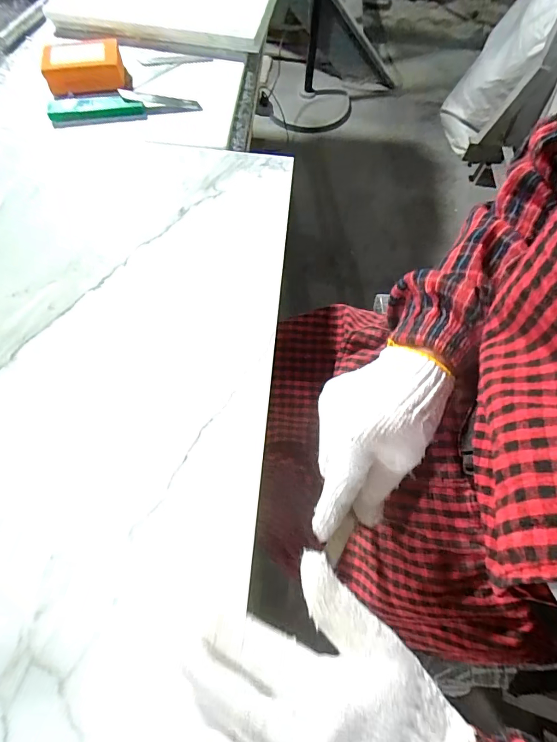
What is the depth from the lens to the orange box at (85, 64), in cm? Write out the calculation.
Opposite edges: (41, 72), (123, 63)
Real size across the view ≈ 11.0 cm
Size in the image = √((123 - 41)² + (72 - 63)²) = 82 px
Focal length ≈ 370 px
Depth = focal length · real size / size in the image = 370 · 11.0 / 82 = 49.6 cm
